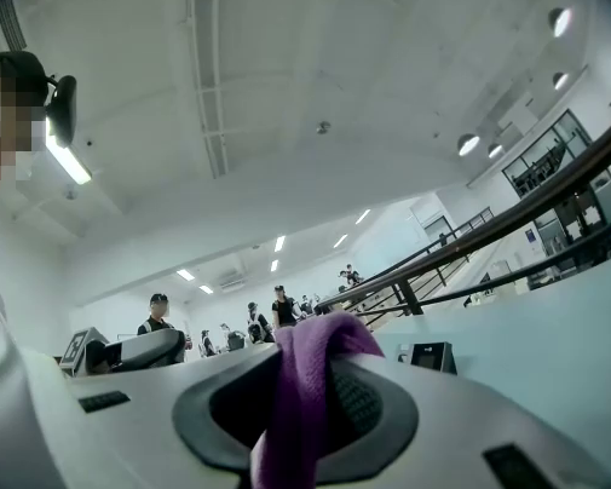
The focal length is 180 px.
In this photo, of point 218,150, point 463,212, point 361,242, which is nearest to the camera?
point 218,150

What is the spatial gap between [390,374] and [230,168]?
118.54 inches

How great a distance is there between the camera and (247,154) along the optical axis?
8.245 ft

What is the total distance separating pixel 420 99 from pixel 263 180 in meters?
3.021

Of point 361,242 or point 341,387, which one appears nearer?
point 341,387

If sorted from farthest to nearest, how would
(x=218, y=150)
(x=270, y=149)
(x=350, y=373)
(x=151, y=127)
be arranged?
(x=270, y=149) > (x=218, y=150) > (x=151, y=127) > (x=350, y=373)

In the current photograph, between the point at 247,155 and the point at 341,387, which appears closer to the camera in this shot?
the point at 341,387

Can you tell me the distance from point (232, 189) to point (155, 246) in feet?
4.357

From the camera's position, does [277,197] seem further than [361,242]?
No

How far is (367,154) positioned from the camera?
316.9cm

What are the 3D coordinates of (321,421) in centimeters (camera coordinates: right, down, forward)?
(0.9, 8.9, 6.9)

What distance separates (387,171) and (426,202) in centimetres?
218.0

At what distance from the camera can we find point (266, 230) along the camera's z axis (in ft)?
8.084

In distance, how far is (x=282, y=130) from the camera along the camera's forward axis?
94.14 inches

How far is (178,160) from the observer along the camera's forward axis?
6.611ft

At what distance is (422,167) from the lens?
3.587 m

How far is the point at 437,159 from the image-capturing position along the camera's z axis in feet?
12.487

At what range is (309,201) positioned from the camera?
2.750m

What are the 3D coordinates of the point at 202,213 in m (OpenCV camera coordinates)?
(-1.402, -0.434, 2.289)

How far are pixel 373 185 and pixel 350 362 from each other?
347.3 centimetres

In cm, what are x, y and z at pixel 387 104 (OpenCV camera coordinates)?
(133.7, -226.3, 244.3)

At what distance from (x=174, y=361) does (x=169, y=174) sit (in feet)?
9.303

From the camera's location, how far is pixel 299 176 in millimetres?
2775
